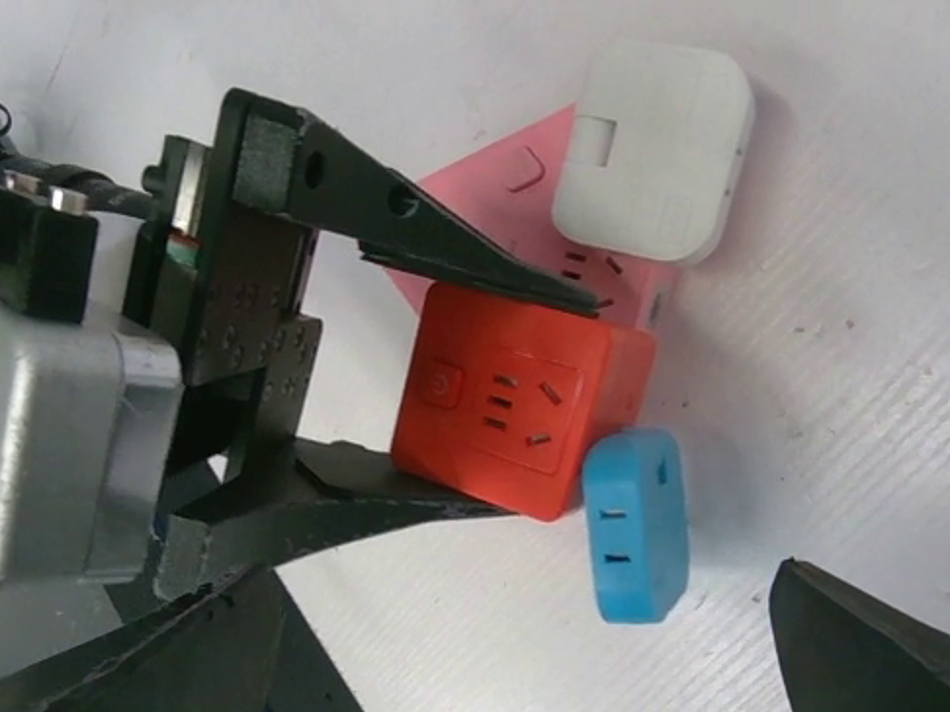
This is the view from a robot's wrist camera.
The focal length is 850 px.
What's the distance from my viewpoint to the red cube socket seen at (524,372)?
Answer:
Around 24.0 cm
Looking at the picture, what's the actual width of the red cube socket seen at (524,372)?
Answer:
Around 6.4 cm
